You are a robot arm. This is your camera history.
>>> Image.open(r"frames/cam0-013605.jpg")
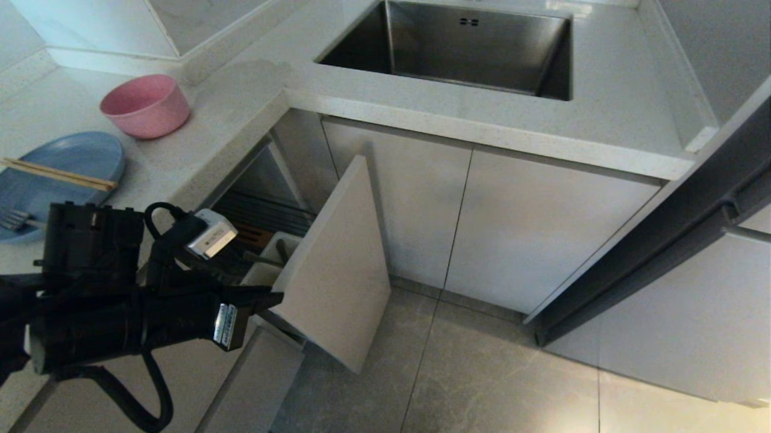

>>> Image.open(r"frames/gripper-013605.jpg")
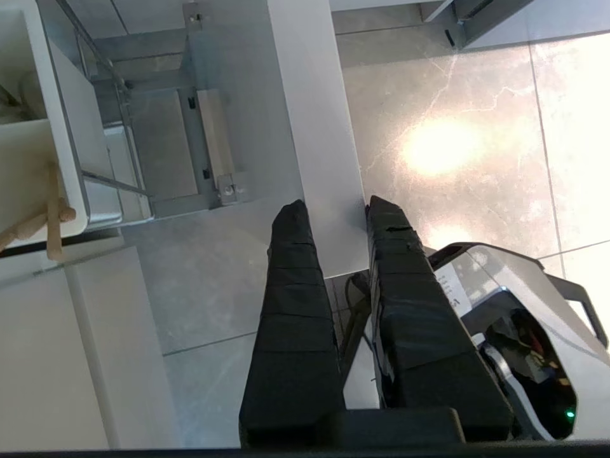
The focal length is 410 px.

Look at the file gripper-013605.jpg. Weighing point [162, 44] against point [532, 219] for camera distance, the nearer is point [162, 44].
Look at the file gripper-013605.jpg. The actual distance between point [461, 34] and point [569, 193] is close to 48.4 centimeters.
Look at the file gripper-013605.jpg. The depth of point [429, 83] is 94.6 centimeters.
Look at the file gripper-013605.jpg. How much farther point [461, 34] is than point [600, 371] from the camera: 17.7 centimeters.
